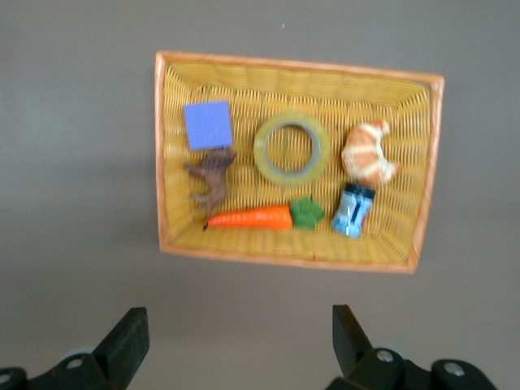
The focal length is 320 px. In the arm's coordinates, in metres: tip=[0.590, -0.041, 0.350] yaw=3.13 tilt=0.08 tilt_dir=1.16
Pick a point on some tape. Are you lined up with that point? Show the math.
Tape: at (307, 174)
Spot straight below the gripper: (259, 192)
Gap right in the image ≈ 0.073 m
Gap up in the image ≈ 0.034 m
Image right, in the arm's axes = (cos(yaw), sin(yaw)) = (cos(3.13), sin(3.13)) = (-1.000, 0.012)
Image up, in the arm's axes = (-sin(yaw), cos(yaw)) = (-0.012, -1.000)
Move = gap right × image right + gap up × image up = 0.073 × (-1.000, 0.012) + 0.034 × (-0.012, -1.000) = (-0.073, -0.033) m
Target = tip + move = (0.590, -0.041) + (-0.073, -0.033) = (0.517, -0.074) m
Length of the move = √((-0.073)² + (-0.033)²) = 0.080 m
Lined up (within 0.02 m)? 0.080 ≥ 0.02, so no
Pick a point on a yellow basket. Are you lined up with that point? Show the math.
Yellow basket: at (340, 95)
Spot straight below the gripper: (259, 192)
Gap right in the image ≈ 0.122 m
Gap up in the image ≈ 0.148 m
Image right, in the arm's axes = (cos(yaw), sin(yaw)) = (cos(3.13), sin(3.13)) = (-1.000, 0.012)
Image up, in the arm's axes = (-sin(yaw), cos(yaw)) = (-0.012, -1.000)
Move = gap right × image right + gap up × image up = 0.122 × (-1.000, 0.012) + 0.148 × (-0.012, -1.000) = (-0.124, -0.147) m
Target = tip + move = (0.590, -0.041) + (-0.124, -0.147) = (0.466, -0.188) m
Length of the move = √((-0.124)² + (-0.147)²) = 0.192 m
Lined up (within 0.02 m)? 0.192 ≥ 0.02, so no
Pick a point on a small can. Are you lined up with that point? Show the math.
Small can: at (356, 201)
Spot straight below the gripper: (259, 192)
Gap right in the image ≈ 0.146 m
Gap up in the image ≈ -0.007 m
Image right, in the arm's axes = (cos(yaw), sin(yaw)) = (cos(3.13), sin(3.13)) = (-1.000, 0.012)
Image up, in the arm's axes = (-sin(yaw), cos(yaw)) = (-0.012, -1.000)
Move = gap right × image right + gap up × image up = 0.146 × (-1.000, 0.012) + (-0.007) × (-0.012, -1.000) = (-0.146, 0.009) m
Target = tip + move = (0.590, -0.041) + (-0.146, 0.009) = (0.444, -0.032) m
Length of the move = √((-0.146)² + 0.009²) = 0.146 m
Lined up (within 0.02 m)? 0.146 ≥ 0.02, so no
